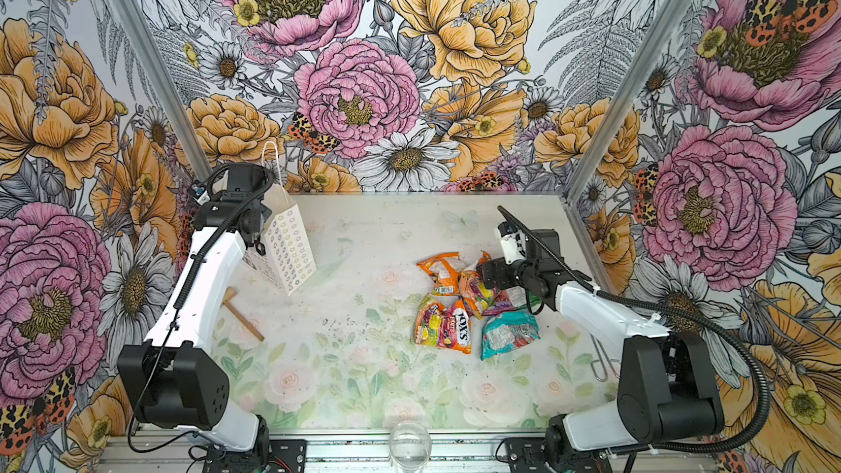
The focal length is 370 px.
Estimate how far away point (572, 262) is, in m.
1.074
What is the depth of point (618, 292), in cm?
105.2
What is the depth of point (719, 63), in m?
0.741
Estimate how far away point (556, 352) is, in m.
0.904
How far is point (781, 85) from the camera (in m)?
0.627
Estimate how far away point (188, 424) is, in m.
0.454
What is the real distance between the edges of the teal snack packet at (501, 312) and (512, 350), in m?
0.092
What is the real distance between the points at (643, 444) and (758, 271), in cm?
45.7
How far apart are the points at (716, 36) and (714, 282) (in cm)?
49.0
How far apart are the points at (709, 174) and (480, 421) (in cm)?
69.6
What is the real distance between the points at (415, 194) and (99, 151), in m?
0.871
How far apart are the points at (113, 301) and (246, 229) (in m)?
0.456
